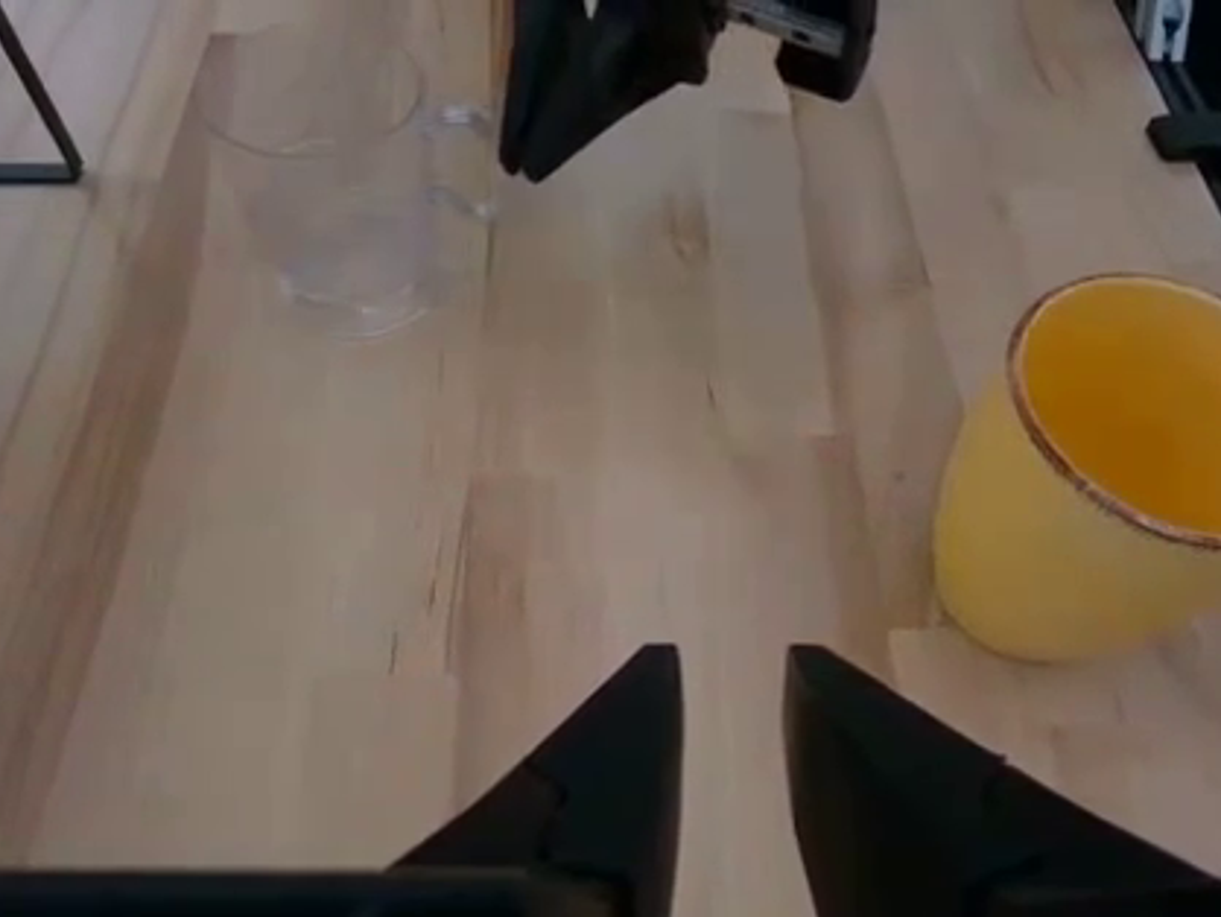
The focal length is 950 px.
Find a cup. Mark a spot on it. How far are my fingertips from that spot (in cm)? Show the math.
Where the fingertips would meet: at (749, 702), depth: about 11.0 cm
Cup: at (1158, 462), depth: about 29.0 cm
Forward = object depth - fingertip depth = 29.0 - 11.0 = 18.0 cm
Right of the fingertips: about 14.3 cm
Down from the fingertips: about -4.2 cm
Total distance = sqrt(forward^2 + right^2 + down^2) = sqrt(18.0^2 + 14.3^2 + (-4.2)^2) = 23.4 cm
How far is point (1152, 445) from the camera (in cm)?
28.8
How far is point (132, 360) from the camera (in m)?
0.35
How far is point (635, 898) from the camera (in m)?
0.06
